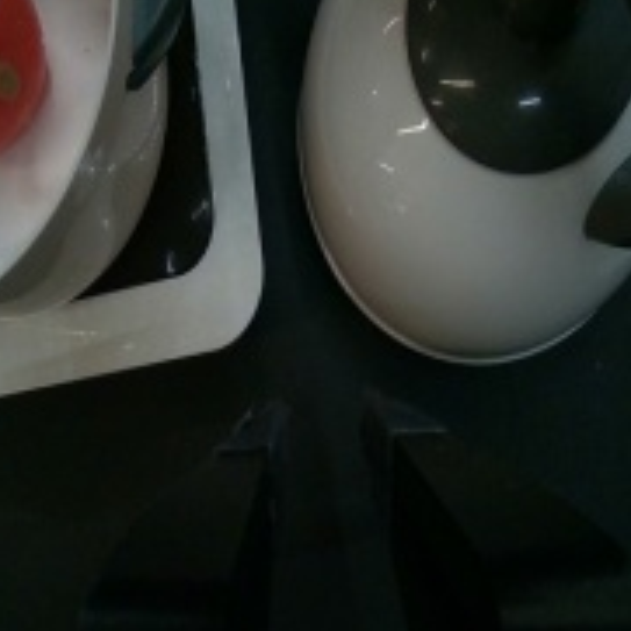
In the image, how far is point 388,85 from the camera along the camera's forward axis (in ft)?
0.51

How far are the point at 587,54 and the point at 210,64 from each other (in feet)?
0.37

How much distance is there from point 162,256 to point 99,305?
0.02 metres

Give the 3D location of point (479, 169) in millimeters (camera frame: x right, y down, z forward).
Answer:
(44, -29, 151)

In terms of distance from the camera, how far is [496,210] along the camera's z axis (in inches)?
6.03

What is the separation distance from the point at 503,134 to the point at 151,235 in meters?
0.11

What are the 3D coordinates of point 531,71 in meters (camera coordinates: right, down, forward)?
(0.054, -0.046, 0.140)

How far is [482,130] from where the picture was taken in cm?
14.7

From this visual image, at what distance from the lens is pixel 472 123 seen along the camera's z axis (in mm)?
148

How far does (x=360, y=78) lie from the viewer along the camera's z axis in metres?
0.16

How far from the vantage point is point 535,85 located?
141 millimetres

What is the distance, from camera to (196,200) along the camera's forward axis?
18.3cm

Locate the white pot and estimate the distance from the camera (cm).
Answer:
(493,123), 14.6 cm

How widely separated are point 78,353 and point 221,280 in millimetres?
51

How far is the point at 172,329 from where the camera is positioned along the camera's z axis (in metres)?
0.18
